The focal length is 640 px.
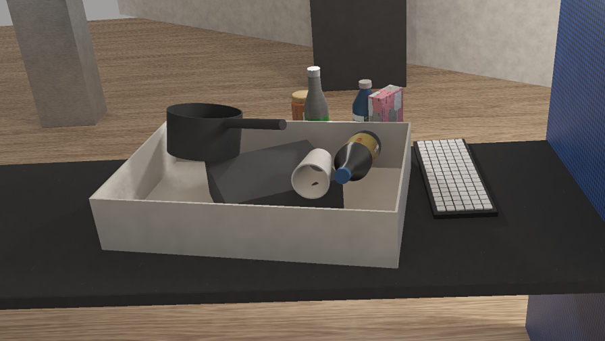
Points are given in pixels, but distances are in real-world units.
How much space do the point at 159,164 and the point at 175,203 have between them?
356mm

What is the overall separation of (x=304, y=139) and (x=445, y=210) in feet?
1.310

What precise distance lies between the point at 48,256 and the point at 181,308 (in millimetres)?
849

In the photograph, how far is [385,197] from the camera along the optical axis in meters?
1.407

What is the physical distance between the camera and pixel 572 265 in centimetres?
114.8

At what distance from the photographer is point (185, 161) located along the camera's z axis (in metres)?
1.641

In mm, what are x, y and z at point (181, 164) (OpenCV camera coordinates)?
(-308, -16, 1633)

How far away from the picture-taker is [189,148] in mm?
1376

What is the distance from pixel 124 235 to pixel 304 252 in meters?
0.367

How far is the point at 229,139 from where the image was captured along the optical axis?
139.8 cm

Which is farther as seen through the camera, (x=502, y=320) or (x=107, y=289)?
(x=502, y=320)

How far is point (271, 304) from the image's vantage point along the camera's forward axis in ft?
6.820

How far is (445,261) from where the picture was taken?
1186 mm

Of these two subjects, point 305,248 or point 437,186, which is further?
point 437,186

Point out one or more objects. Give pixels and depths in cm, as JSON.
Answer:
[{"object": "bottle", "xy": [356, 157], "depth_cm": 128.6}, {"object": "pot", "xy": [210, 132], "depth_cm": 136.6}, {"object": "keyboard", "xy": [453, 180], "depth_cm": 142.4}, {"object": "cup", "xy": [312, 174], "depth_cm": 133.3}]

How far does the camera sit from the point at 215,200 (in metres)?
1.412

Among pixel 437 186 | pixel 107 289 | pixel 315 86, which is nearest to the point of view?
pixel 107 289

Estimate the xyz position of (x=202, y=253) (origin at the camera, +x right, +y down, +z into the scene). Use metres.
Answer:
(-0.197, 0.163, 1.258)
